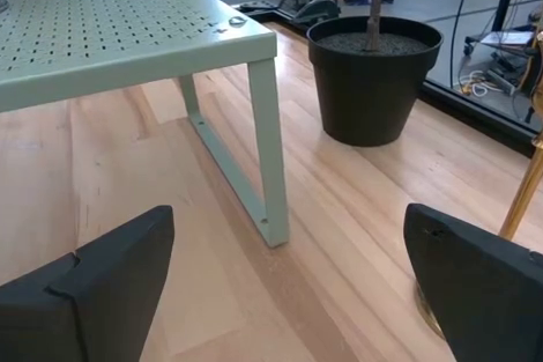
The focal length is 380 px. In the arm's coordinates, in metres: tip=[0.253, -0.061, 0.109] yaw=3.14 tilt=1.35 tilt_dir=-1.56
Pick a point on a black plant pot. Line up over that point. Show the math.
Black plant pot: pixel (367, 83)
Going straight down, the gripper lands: below the image
Gap right in the image ~ 0.081 m
Gap up in the image ~ 0.215 m
Image right, in the arm's axes = (cos(yaw), sin(yaw)) = (cos(3.14), sin(3.14)) = (-1.000, 0.002)
Image up, in the arm's axes = (-sin(yaw), cos(yaw)) = (-0.002, -1.000)
Move = gap right * image right + gap up * image up = 0.081 * (-1.000, 0.002) + 0.215 * (-0.002, -1.000) = (-0.081, -0.215) m
New position = tip + move = (0.253, -0.061) + (-0.081, -0.215) = (0.172, -0.276) m
Distance to move = sqrt((-0.081)**2 + (-0.215)**2) = 0.230 m
Lined up to begin with (within 0.02 m)? 0.230 >= 0.02, so no
